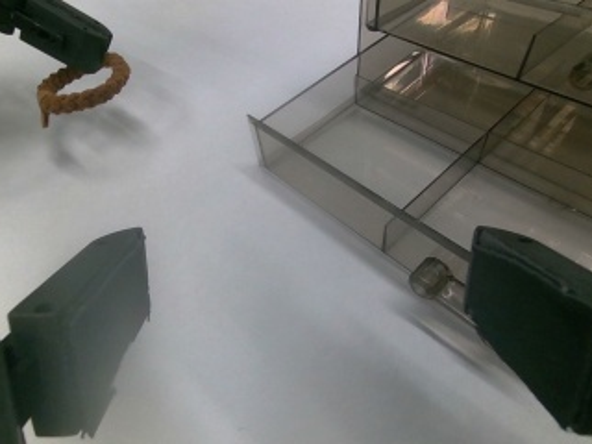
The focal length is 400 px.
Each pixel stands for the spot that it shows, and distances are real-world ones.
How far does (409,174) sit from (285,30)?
0.166 meters

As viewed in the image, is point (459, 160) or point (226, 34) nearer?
point (459, 160)

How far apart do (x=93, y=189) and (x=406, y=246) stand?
0.156 meters

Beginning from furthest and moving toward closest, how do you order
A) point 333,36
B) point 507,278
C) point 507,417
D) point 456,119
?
point 333,36, point 456,119, point 507,417, point 507,278

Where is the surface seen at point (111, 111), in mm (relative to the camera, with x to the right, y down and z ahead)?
(-116, -69, 245)

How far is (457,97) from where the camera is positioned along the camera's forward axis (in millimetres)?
198

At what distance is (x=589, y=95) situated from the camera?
145mm

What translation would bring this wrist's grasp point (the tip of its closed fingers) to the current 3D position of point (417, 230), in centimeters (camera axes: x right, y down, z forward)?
(3.8, -0.4, 2.2)

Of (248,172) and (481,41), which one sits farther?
(248,172)

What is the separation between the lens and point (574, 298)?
6.5cm

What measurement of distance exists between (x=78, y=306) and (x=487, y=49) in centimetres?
17.3

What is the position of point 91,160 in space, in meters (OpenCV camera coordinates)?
(-0.114, -0.034, 0.216)

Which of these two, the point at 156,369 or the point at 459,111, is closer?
the point at 156,369

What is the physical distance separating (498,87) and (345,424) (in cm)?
14.7

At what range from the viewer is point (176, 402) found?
13.1cm

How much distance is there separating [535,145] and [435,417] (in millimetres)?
121

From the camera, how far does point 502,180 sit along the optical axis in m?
0.180

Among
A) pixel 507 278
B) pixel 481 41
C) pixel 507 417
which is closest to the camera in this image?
pixel 507 278

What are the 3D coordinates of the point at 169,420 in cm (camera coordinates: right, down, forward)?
(-4.1, 6.5, 12.8)

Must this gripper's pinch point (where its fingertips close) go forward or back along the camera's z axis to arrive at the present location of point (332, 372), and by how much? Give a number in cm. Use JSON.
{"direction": "forward", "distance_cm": 2.2}

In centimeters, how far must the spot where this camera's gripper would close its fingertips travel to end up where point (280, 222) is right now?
6.5

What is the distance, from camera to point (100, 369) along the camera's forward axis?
0.068 metres

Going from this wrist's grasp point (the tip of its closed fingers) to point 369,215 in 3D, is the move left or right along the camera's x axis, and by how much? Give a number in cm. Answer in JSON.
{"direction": "right", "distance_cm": 2.5}

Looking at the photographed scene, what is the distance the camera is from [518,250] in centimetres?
8.0

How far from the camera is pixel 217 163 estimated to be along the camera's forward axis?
0.204 meters

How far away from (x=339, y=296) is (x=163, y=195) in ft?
0.328

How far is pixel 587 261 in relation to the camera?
15.2 centimetres
